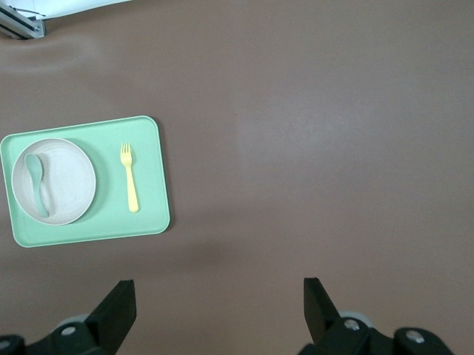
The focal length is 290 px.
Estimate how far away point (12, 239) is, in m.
0.68
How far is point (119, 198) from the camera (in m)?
0.65
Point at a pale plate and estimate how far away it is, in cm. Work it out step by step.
Location: (68, 183)
Opposite edges: (23, 151), (84, 212)
Apparent span = √((84 - 23)² + (212 - 151)²) = 86 px
Physical span ≈ 19.1 cm
Depth = focal length · physical span / apparent span = 290 · 19.1 / 86 = 64.4 cm
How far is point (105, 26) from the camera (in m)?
0.64
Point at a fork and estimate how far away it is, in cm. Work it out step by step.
Location: (126, 151)
Opposite edges: (124, 143), (133, 212)
Apparent span = √((133 - 124)² + (212 - 143)²) = 70 px
Physical span ≈ 15.6 cm
Depth = focal length · physical span / apparent span = 290 · 15.6 / 70 = 64.6 cm
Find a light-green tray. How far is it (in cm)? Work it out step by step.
Location: (107, 220)
Opposite edges: (7, 195), (163, 172)
Apparent span = √((163 - 7)² + (195 - 172)²) = 158 px
Physical span ≈ 37.7 cm
Depth = focal length · physical span / apparent span = 290 · 37.7 / 158 = 69.2 cm
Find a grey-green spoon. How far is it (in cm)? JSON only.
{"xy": [32, 160], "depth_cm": 64.1}
